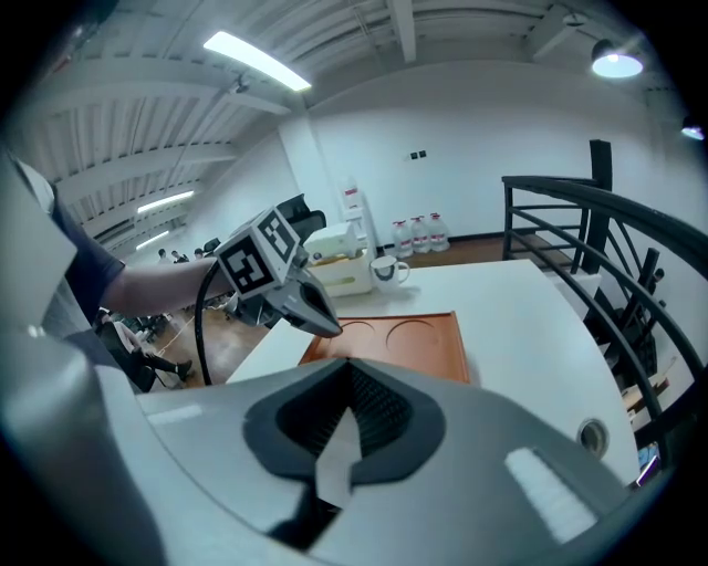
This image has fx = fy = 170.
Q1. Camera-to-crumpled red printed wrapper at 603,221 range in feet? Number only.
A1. not in frame

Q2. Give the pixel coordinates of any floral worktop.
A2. not in view

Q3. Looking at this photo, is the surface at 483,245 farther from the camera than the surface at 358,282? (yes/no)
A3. yes

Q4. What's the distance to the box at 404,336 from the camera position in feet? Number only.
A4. 0.8

